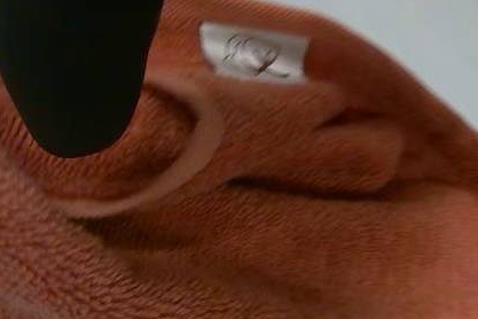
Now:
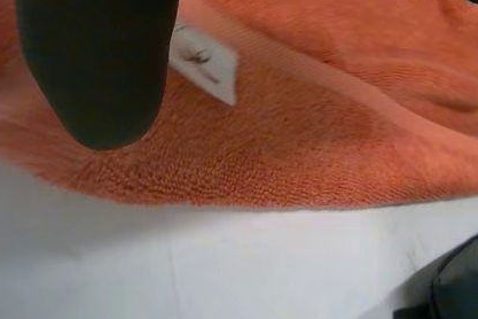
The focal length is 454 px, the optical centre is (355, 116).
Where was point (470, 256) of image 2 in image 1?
out of view
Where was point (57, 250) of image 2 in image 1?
out of view
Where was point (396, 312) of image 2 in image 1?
out of view
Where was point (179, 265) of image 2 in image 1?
out of view
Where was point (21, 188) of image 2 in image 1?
out of view
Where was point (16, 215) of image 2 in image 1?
out of view
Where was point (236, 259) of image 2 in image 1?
out of view
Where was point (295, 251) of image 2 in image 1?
out of view
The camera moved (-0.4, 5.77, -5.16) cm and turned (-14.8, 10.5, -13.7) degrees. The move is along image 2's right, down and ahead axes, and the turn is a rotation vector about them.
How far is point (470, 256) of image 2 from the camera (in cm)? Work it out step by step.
Same point in image 1: out of view, so can't triangulate
Depth ≈ 32.6 cm
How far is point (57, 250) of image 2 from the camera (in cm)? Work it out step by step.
Same point in image 1: out of view, so can't triangulate
Depth ≈ 15.1 cm
